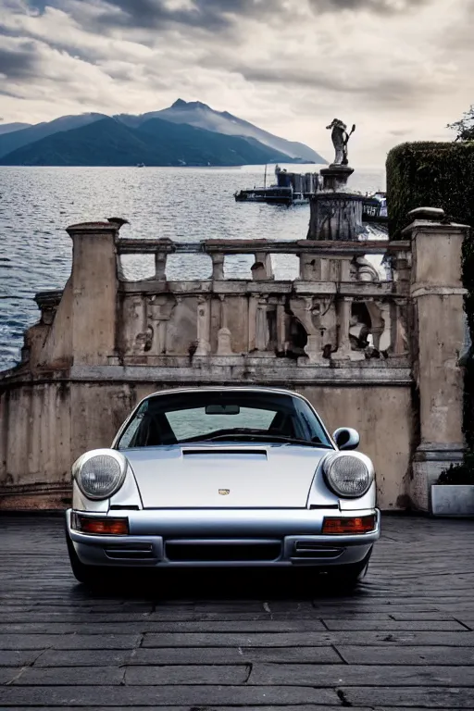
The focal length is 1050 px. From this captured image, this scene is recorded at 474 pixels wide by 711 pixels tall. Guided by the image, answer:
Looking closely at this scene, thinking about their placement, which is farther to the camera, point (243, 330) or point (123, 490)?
point (243, 330)

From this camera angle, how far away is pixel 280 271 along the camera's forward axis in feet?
159

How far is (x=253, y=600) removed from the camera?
5723 millimetres

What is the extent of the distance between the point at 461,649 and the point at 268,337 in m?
7.92

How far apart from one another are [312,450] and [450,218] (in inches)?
337

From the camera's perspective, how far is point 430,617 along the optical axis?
5203 millimetres

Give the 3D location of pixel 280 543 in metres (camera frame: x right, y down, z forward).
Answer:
(0.23, 1.00, 5.56)

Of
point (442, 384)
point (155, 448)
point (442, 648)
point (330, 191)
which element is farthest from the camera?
point (330, 191)

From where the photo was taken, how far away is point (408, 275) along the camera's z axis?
12250mm

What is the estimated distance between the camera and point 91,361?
11875 millimetres

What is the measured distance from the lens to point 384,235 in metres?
45.3

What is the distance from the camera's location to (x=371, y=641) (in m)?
4.59

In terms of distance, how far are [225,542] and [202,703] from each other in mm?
1984

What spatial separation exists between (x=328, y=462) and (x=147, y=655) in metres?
1.93

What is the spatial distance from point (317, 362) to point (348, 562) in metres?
6.30

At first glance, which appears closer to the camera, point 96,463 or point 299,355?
point 96,463

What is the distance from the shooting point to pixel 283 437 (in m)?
6.62

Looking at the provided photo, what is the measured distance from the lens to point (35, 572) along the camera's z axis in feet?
22.6

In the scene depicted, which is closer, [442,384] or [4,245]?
[442,384]

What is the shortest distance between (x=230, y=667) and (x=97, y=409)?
7.96 m

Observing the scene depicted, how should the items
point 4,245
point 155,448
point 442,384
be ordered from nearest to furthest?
point 155,448
point 442,384
point 4,245

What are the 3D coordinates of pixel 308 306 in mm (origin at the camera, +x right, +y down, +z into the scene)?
(824, -558, 12031)

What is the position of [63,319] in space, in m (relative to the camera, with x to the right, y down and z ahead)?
(-2.00, -0.41, 12.07)
